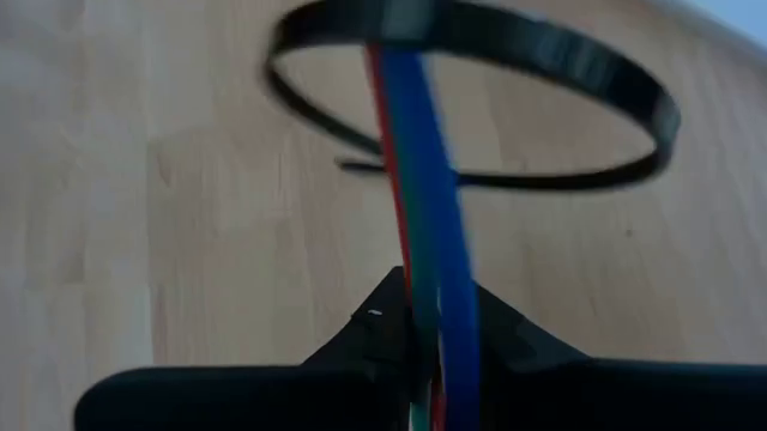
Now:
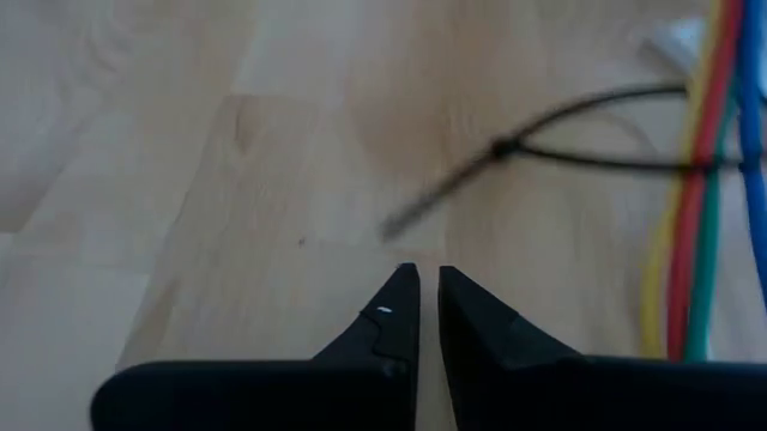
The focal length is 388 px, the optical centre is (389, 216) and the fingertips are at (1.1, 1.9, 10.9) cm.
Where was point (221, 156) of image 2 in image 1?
[157, 192]
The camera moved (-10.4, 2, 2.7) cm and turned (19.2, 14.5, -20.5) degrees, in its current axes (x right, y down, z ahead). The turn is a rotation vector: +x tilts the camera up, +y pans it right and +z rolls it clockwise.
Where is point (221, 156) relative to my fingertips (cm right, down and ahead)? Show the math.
Same point in image 1: (157, 192)
Lens distortion: small
With the camera's turn undone = (157, 192) rotated by (-19.2, -14.5, 20.5) degrees = (3, 212)
Disparity in x = 3 − 221 = -218 px
Pixels from centre = 3 − 389 = -386 px
Depth = (focal length × move right − pixels from centre × move ahead) ÷ disparity = (388 × (-10.4) − (-386) × 2.7) ÷ (-218) = (-4035.2 − (-1042.2)) ÷ (-218) = -2993 ÷ (-218) = 13.7 cm
Right of the camera = (x − centre x) × depth ÷ focal length = (221 − 389) × 13.7 ÷ 388 = -5.9 cm
Down from the camera = (y − centre y) × depth ÷ focal length = (156 − 216) × 13.7 ÷ 388 = -2.1 cm
Offset = (right, down, depth) − fingertips = (-5.9, -2.1, 13.7) − (1.1, 1.9, 10.9) = (-7.0, -4.0, 2.8) cm
Is that point where the fingertips would close? no
